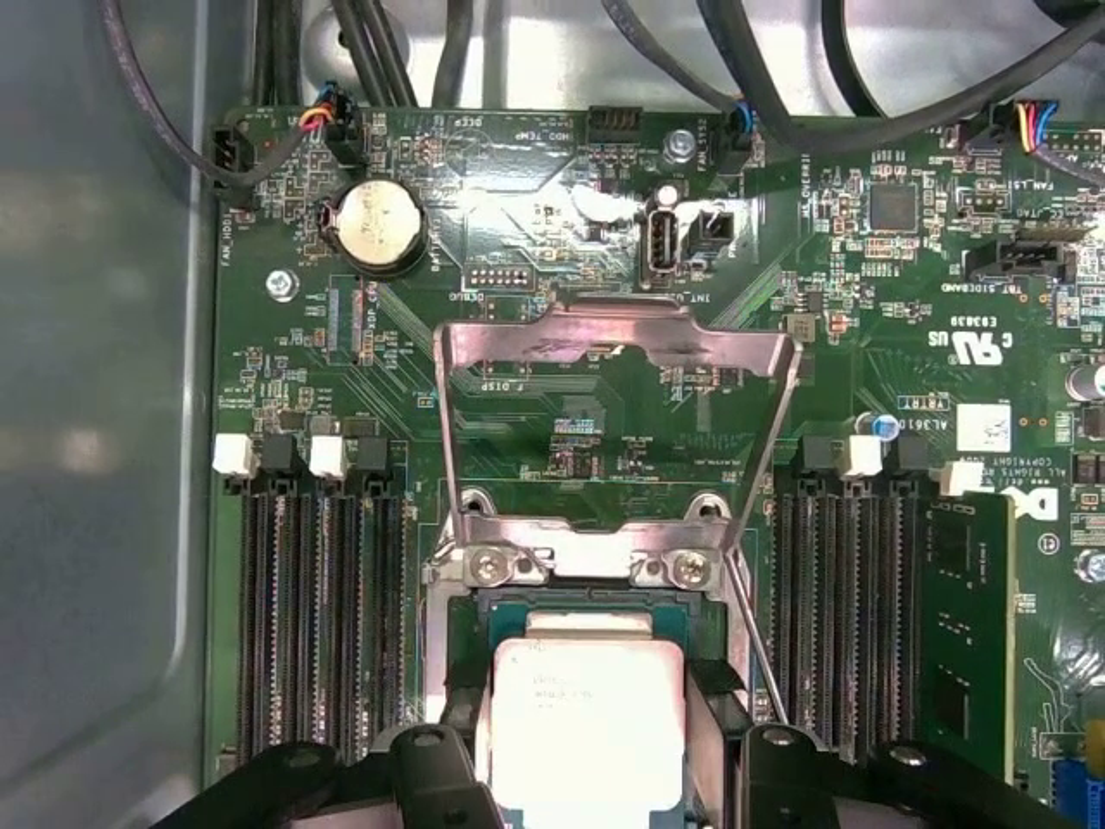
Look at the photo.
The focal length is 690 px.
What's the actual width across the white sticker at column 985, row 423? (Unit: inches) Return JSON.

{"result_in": 0.5}

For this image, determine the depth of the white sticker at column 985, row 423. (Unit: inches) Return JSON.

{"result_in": 6.5}

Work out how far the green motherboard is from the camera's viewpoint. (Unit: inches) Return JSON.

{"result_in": 6.6}

